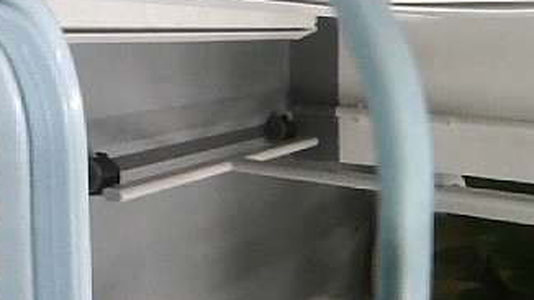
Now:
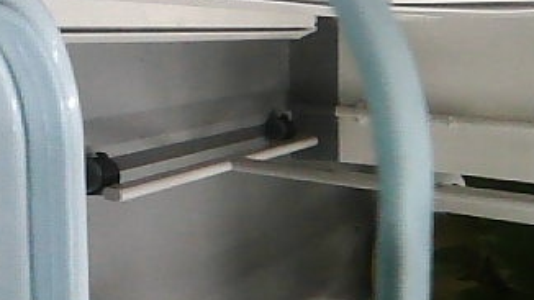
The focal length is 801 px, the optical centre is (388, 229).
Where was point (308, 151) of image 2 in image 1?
[309, 151]
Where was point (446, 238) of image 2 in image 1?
[446, 238]
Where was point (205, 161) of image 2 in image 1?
[205, 161]
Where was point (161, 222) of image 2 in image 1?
[161, 222]
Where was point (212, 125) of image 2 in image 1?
[212, 126]
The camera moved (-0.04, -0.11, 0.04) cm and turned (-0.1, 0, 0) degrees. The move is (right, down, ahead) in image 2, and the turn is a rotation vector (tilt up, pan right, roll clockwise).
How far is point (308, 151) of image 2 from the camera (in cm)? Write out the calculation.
Match in image 1: (309, 151)
Lens distortion: small
Without the rotation = (309, 151) rotated by (0.1, 0, 0) degrees = (309, 150)
Shift in x = 309 − 308 = 1 px, too small to triangulate
Depth ≈ 161.8 cm
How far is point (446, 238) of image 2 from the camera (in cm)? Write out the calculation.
Match in image 1: (446, 238)
Lens distortion: small
Without the rotation = (446, 238) rotated by (0.1, 0, 0) degrees = (446, 237)
Shift in y = 237 − 238 = -1 px, too small to triangulate
Depth ≈ 188.1 cm
